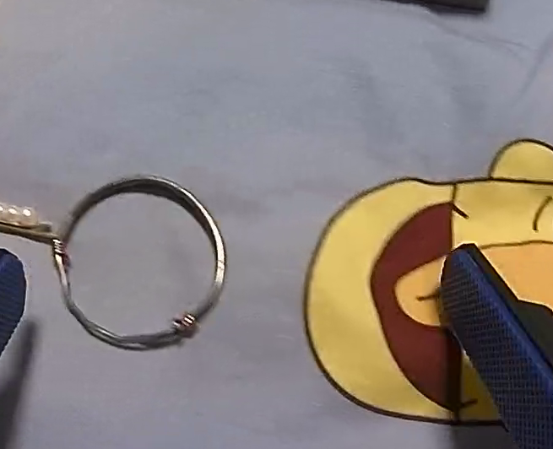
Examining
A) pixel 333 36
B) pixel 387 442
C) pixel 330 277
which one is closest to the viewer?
pixel 387 442

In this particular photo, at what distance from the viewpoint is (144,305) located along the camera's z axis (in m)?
0.13

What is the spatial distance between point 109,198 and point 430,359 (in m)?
0.10

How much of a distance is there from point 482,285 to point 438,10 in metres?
0.13

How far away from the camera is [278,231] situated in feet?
0.45

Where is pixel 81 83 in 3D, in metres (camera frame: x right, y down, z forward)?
(-0.069, -0.048, 0.169)

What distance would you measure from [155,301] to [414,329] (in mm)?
64

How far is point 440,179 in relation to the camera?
0.14 meters

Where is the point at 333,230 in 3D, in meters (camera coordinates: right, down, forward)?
(0.015, 0.002, 0.136)

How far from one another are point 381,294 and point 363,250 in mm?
13

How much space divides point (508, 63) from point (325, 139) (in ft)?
0.23

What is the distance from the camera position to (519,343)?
0.08 metres

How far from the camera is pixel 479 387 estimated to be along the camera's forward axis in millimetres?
113

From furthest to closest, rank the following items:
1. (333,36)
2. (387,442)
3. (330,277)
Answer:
(333,36) > (330,277) > (387,442)

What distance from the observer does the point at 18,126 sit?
0.16m

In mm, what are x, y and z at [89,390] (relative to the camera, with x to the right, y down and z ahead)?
(-44, 43, 119)

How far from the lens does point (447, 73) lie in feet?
0.51

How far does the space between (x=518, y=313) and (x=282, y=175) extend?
0.252ft

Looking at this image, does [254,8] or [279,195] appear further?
[254,8]

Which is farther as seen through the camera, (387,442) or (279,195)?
(279,195)

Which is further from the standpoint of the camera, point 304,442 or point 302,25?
point 302,25

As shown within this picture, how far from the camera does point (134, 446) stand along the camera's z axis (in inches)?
4.35

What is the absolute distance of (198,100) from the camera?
0.16 m
